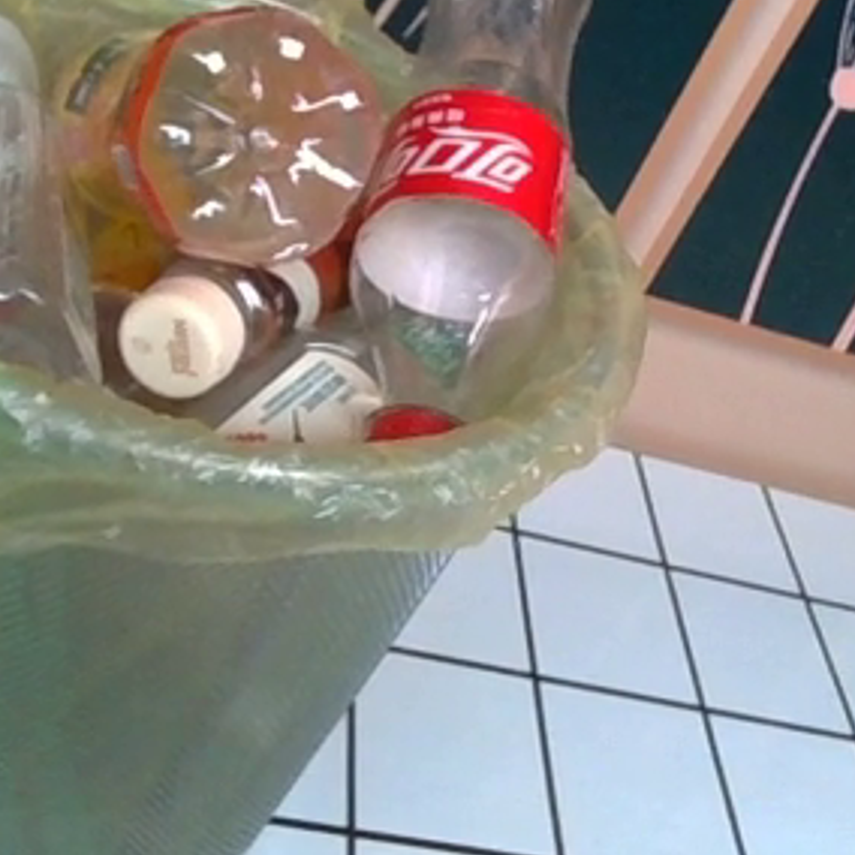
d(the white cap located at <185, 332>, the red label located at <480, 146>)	10.3 centimeters
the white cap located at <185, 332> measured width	3.5 centimeters
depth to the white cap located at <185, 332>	32.6 centimeters
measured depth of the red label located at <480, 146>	35.7 centimeters
